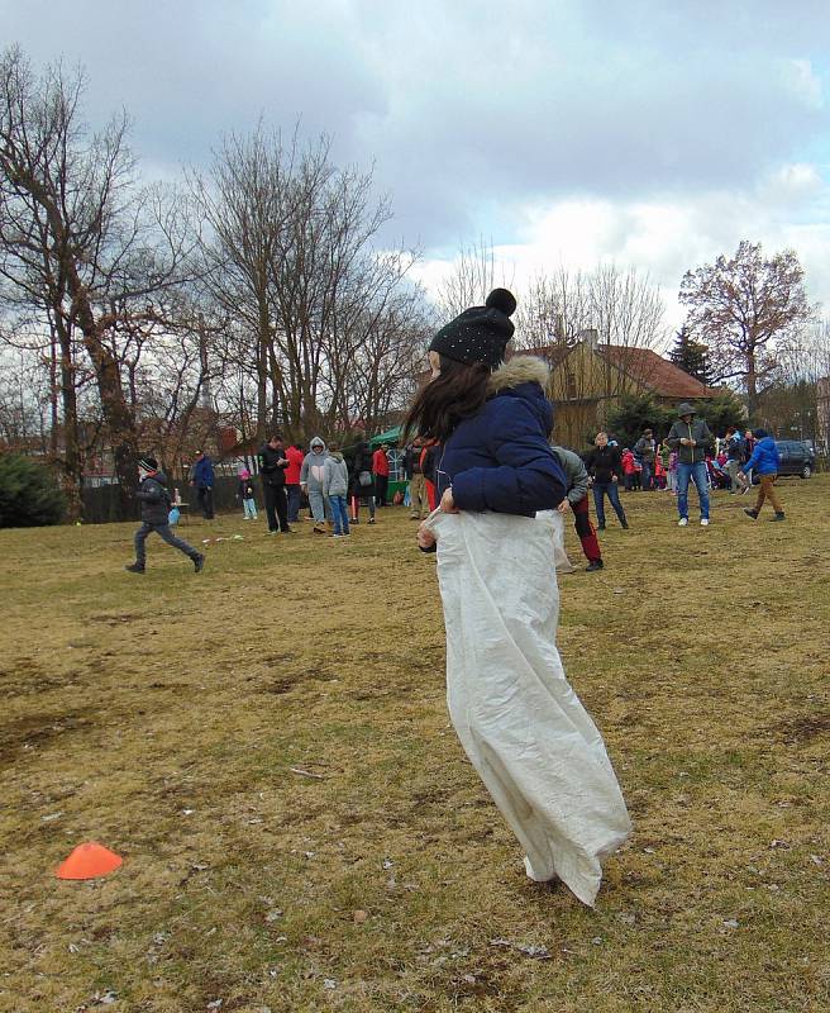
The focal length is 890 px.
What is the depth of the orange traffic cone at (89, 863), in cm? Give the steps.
Edge pixels: (56, 872), (121, 857)
Real size: about 27.5 cm
Apparent size = sqrt((121 - 56)^2 + (872 - 857)^2) = 67 px
Distance = focal length * real size / apparent size = 890 * 27.5 / 67 = 365.3 cm
